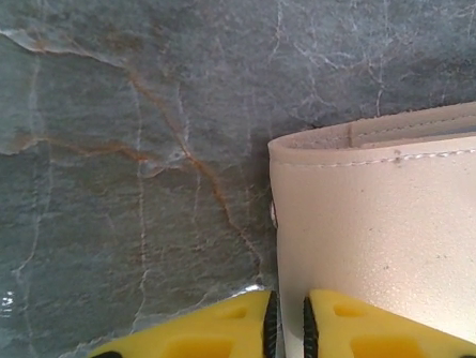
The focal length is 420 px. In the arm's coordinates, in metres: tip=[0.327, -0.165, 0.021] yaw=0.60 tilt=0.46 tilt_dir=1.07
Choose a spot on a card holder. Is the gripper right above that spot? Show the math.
Card holder: pixel (428, 217)
Where the gripper would land: (288, 309)
Error right in the picture ≈ 0.028 m
Error up in the picture ≈ 0.021 m
Picture right, in the arm's axes = (cos(yaw), sin(yaw)) = (cos(0.60), sin(0.60)) = (0.825, 0.565)
Picture up, in the arm's axes = (-sin(yaw), cos(yaw)) = (-0.565, 0.825)
Move = error right * picture right + error up * picture up = 0.028 * (0.825, 0.565) + 0.021 * (-0.565, 0.825) = (0.011, 0.033) m
Goal = tip + move = (0.327, -0.165) + (0.011, 0.033) = (0.338, -0.132) m
Distance to move = sqrt(0.011^2 + 0.033^2) = 0.035 m
Lined up (within 0.02 m)? 0.035 >= 0.02, so no
